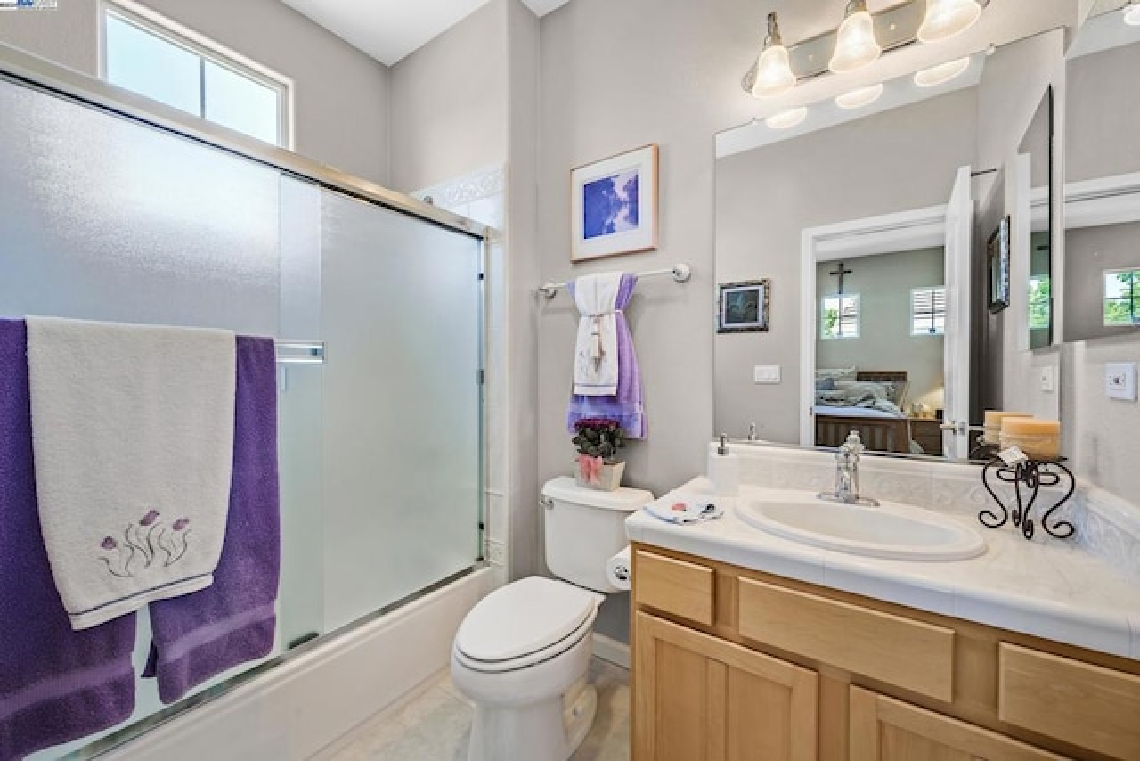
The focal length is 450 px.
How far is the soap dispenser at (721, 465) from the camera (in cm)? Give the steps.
Endpoints: (723, 434), (723, 497)
Real size ~ 18.4 cm
Size in pixels = 497 - 434 = 63 px
Depth = focal length * real size / size in pixels = 450 * 18.4 / 63 = 131.4 cm
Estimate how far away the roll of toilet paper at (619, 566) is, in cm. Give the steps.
Endpoints: (625, 546), (625, 591)
Real size ~ 13.2 cm
Size in pixels = 591 - 546 = 45 px
Depth = focal length * real size / size in pixels = 450 * 13.2 / 45 = 132.0 cm
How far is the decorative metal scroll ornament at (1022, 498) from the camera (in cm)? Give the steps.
Endpoints: (981, 482), (1076, 482)
Real size ~ 21.2 cm
Size in pixels = 1076 - 981 = 95 px
Depth = focal length * real size / size in pixels = 450 * 21.2 / 95 = 100.4 cm
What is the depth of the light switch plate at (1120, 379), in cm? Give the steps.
Endpoints: (1120, 361), (1120, 400)
Real size ~ 7.4 cm
Size in pixels = 400 - 361 = 39 px
Depth = focal length * real size / size in pixels = 450 * 7.4 / 39 = 85.4 cm
